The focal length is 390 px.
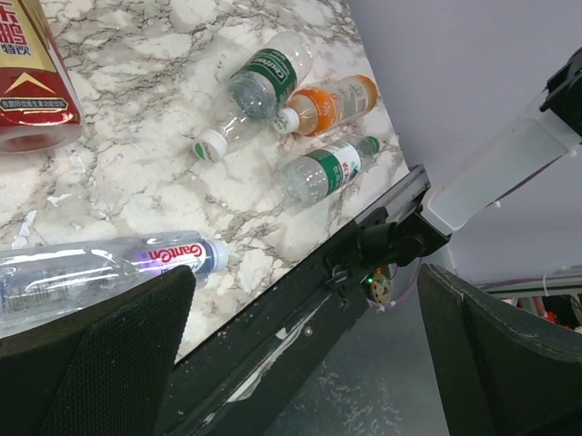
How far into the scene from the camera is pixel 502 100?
2.253 ft

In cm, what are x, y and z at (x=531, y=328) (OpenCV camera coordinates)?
(5.2, 2.4, 8.0)

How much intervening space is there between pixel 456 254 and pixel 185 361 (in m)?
0.684

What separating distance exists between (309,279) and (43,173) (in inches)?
12.59

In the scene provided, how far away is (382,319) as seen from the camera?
62.5cm

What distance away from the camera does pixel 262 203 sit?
49.1 centimetres

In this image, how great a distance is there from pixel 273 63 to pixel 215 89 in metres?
0.075

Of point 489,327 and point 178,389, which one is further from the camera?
point 178,389

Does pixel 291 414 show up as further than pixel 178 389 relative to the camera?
Yes

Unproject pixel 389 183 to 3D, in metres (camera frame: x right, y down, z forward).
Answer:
(0.187, -0.066, 0.731)

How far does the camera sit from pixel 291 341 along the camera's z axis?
0.476 meters

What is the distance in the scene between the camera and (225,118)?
473mm

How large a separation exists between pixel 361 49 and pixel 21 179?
2.039ft

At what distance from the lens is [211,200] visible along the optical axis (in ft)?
1.439

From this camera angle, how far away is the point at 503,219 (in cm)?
77.6

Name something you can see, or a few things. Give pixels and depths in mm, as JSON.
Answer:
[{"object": "black frame rail", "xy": [316, 272], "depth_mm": 538}, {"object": "red-and-gold labelled bottle", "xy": [3, 73], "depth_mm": 262}]

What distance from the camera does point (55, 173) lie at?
1.097 feet

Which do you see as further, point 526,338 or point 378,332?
point 378,332
